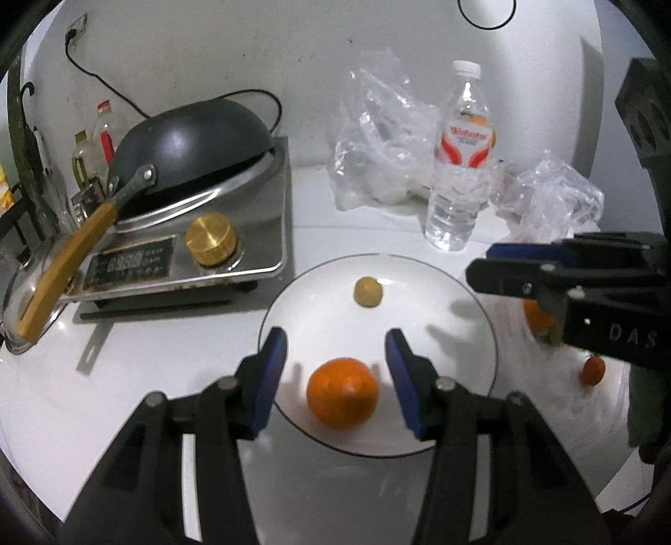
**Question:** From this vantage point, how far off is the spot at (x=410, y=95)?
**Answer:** 255 millimeters.

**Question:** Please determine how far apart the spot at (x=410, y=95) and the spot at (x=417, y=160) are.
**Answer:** 87 millimeters.

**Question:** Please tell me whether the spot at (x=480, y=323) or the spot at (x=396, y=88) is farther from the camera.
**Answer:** The spot at (x=396, y=88).

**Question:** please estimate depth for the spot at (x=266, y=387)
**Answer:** 82 millimeters.

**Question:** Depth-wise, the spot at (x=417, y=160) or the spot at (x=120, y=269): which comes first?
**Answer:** The spot at (x=120, y=269).

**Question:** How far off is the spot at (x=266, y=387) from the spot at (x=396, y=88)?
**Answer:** 336 millimeters.

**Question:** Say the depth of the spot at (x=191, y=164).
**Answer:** 259 millimeters.

